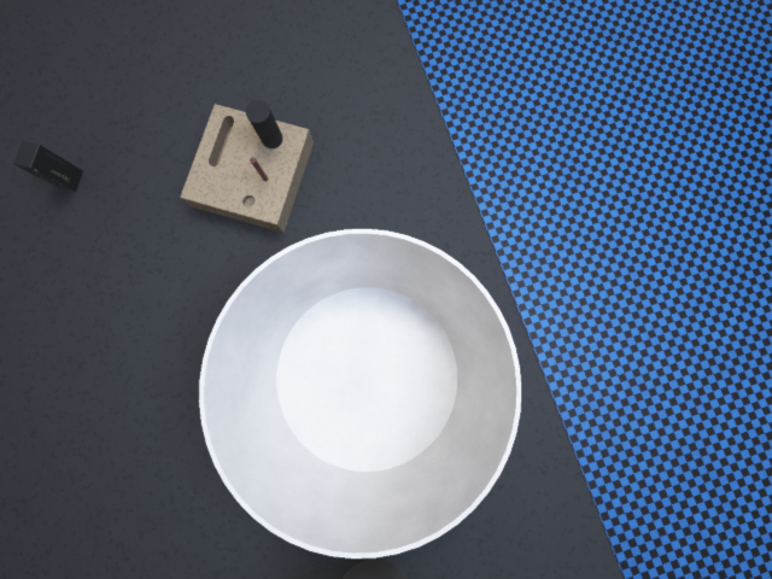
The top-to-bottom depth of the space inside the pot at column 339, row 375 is 4 inches.
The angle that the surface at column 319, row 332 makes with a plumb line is 90 deg.
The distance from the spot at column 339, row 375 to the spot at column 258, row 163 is 7 inches.
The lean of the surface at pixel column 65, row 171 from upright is 0 deg.
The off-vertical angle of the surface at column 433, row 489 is 13 deg.
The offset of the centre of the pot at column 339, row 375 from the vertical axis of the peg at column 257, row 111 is 8 inches.
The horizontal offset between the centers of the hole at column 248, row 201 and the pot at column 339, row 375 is 7 inches.
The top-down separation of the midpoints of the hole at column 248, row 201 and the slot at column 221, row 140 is 2 inches.
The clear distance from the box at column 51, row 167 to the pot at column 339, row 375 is 8 inches.
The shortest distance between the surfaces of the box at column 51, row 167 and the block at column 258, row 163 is 4 inches.
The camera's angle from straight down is 8 deg.
